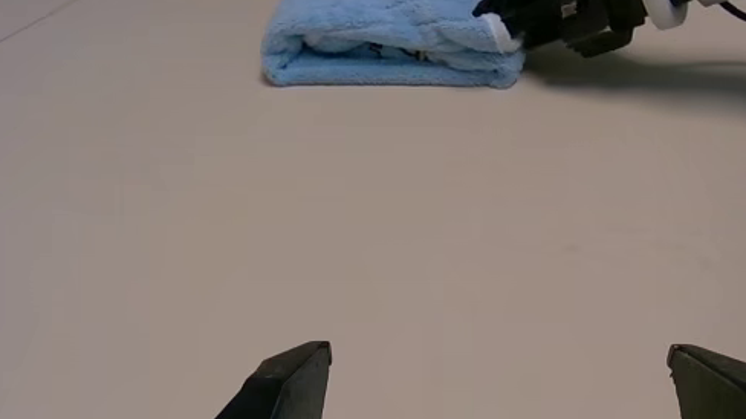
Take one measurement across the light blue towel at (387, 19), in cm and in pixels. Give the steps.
Physical size: about 14.7 cm
Opposite edges: (273, 18), (501, 21)
Apparent size = sqrt((501 - 273)^2 + (21 - 18)^2) = 228 px
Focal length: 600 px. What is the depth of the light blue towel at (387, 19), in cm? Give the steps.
Depth = focal length * physical size / apparent size = 600 * 14.7 / 228 = 38.7 cm
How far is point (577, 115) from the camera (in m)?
0.34
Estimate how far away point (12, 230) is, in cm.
28.5
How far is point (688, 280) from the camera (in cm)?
24.4
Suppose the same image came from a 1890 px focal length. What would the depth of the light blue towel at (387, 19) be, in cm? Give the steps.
Depth = focal length * physical size / apparent size = 1890 * 14.7 / 228 = 121.9 cm
